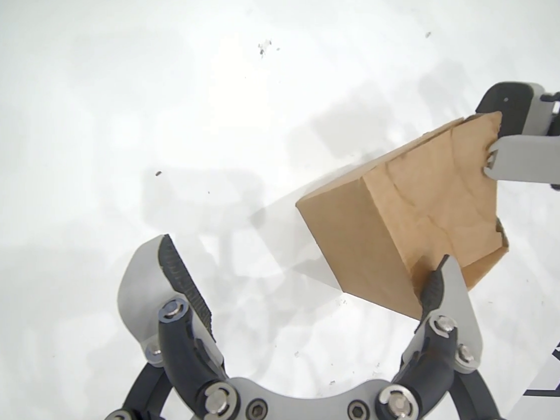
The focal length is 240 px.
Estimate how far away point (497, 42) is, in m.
0.27
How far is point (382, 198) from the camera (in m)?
0.10
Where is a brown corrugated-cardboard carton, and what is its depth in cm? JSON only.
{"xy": [384, 224], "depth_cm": 10.4}
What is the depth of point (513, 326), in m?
0.28
